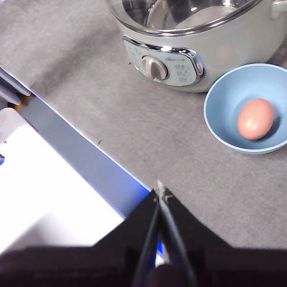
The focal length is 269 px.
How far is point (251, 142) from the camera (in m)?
0.358
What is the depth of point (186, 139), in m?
0.402
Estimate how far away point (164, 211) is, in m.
0.108
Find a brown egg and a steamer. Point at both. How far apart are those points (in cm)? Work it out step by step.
Brown egg: pixel (256, 118), depth ≈ 33.6 cm
Steamer: pixel (216, 53), depth ≈ 32.5 cm
Gap across the image ≈ 9.3 cm
Depth gap = 33.6 - 32.5 = 1.1 cm
Distance = √(gap across the image² + depth gap²) = √(9.3² + 1.1²) = 9.4 cm
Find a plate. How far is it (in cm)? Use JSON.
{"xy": [222, 102], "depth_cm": 37.4}
